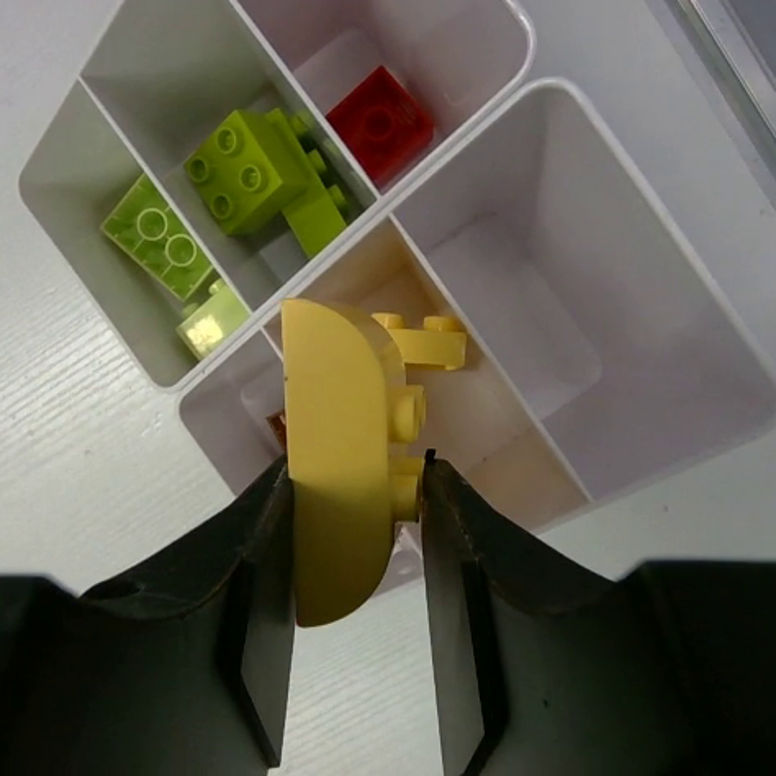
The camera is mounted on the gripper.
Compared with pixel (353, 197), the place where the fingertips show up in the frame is lower.
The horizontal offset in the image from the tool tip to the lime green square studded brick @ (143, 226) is 9 centimeters to the left.
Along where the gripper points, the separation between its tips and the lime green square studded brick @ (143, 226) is 14 centimeters.
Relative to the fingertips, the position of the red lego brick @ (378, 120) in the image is higher.
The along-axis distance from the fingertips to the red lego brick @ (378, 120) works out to 16 centimeters.
